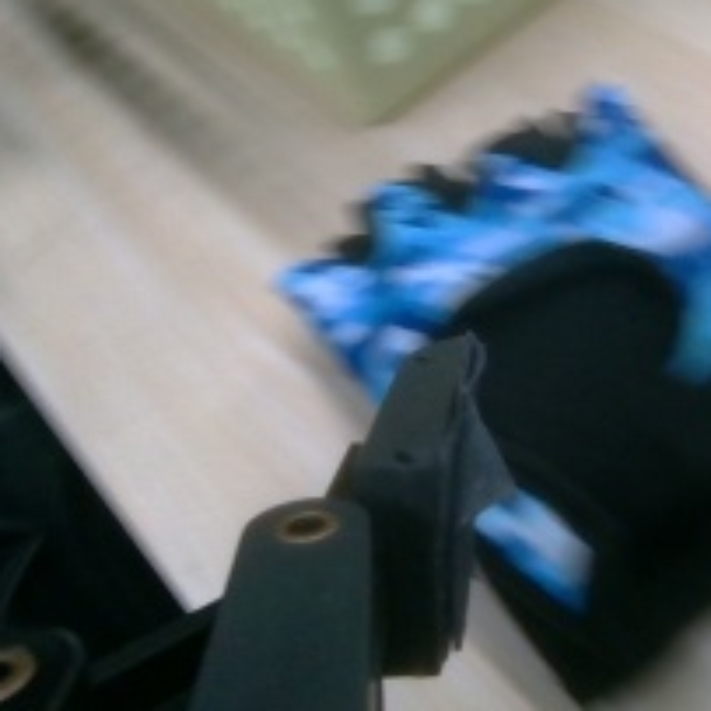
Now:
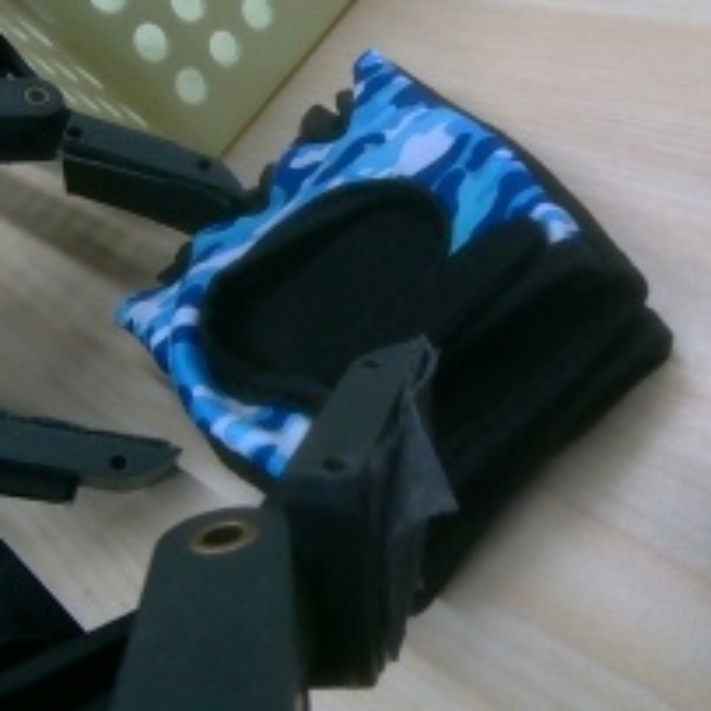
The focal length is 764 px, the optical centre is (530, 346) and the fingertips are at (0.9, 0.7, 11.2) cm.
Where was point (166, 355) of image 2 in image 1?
[362, 359]
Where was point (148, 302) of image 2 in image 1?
[322, 281]
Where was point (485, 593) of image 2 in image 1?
[653, 703]
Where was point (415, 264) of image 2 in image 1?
[645, 350]
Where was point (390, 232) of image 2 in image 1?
[618, 303]
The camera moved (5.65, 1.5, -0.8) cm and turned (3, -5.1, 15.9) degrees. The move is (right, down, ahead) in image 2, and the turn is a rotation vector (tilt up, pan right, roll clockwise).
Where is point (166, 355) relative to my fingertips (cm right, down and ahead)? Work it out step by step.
Match in image 1: (362, 359)
Lens distortion: small
Without the rotation = (362, 359) rotated by (-3, 5.1, -15.9) degrees = (446, 434)
Parallax in x = 446 - 166 = 280 px
Pixels from centre = 446 - 530 = -84 px
Depth = (focal length * move right - pixels from centre * move ahead) / parallax = (764 * 5.65 - (-84) * (-0.8)) / 280 = (4316.6 - 67.2) / 280 = 4249.4 / 280 = 15.2 cm
Right of the camera = (x - centre x) * depth / focal length = (166 - 530) * 15.2 / 764 = -7.2 cm
Down from the camera = (y - centre y) * depth / focal length = (355 - 346) * 15.2 / 764 = 0.2 cm
Offset = (right, down, depth) - fingertips = (-7.2, 0.2, 15.2) - (0.9, 0.7, 11.2) = (-8.1, -0.5, 4.0) cm
Would closing now pinch that exact spot? no
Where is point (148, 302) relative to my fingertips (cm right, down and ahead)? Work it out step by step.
Match in image 1: (322, 281)
Lens distortion: small
Without the rotation = (322, 281) rotated by (-3, 5.1, -15.9) degrees = (389, 370)
Parallax in x = 389 - 148 = 241 px
Pixels from centre = 389 - 530 = -141 px
Depth = (focal length * move right - pixels from centre * move ahead) / parallax = (764 * 5.65 - (-141) * (-0.8)) / 241 = (4316.6 - 112.8) / 241 = 4203.8 / 241 = 17.4 cm
Right of the camera = (x - centre x) * depth / focal length = (148 - 530) * 17.4 / 764 = -8.7 cm
Down from the camera = (y - centre y) * depth / focal length = (302 - 346) * 17.4 / 764 = -1.0 cm
Offset = (right, down, depth) - fingertips = (-8.7, -1.0, 17.4) - (0.9, 0.7, 11.2) = (-9.6, -1.7, 6.2) cm
Would closing now pinch that exact spot? no
